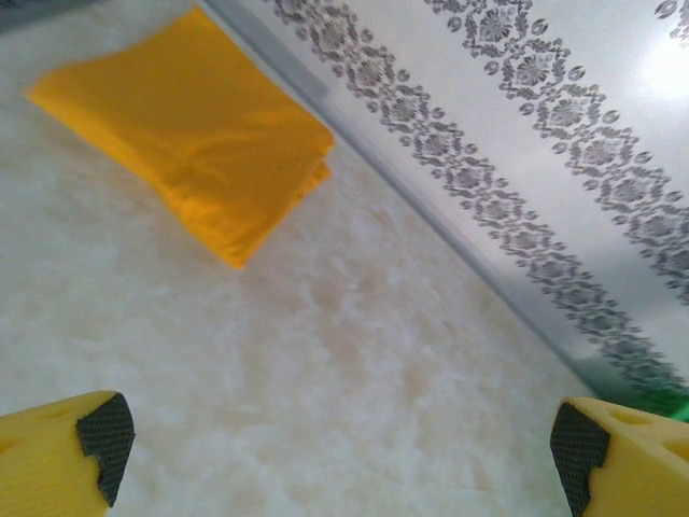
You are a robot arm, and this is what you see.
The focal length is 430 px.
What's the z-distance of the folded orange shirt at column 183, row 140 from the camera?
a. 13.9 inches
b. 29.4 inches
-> a
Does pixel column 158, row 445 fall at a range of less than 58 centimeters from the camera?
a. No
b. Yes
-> b
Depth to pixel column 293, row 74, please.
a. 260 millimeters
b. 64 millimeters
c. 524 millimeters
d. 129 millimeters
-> c
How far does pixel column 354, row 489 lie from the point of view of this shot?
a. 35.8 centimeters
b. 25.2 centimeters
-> a
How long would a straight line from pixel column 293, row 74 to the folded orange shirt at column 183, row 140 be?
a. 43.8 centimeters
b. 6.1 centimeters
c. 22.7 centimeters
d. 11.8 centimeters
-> c
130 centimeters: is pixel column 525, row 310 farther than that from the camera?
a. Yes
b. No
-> b
